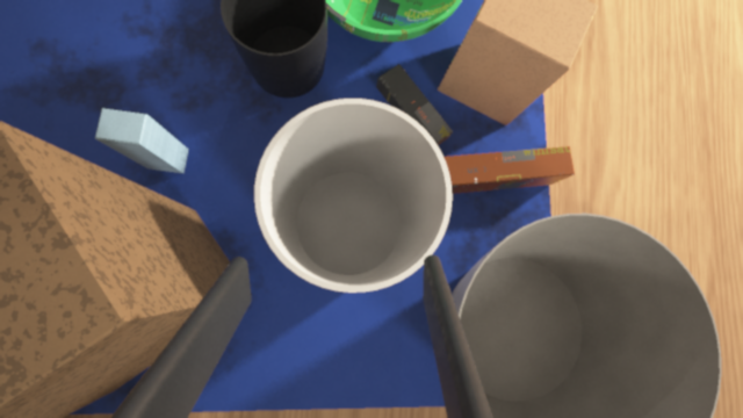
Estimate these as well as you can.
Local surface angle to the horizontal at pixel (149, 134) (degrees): 89
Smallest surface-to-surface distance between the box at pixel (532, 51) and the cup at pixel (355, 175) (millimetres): 80
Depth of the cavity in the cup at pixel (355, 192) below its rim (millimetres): 116
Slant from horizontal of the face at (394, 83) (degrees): 1
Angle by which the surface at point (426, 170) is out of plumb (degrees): 2
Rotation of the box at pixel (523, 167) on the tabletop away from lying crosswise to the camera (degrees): 6
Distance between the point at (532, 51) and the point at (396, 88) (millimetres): 101
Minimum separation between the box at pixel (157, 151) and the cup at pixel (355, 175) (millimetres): 80
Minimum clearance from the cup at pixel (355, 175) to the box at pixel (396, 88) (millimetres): 39
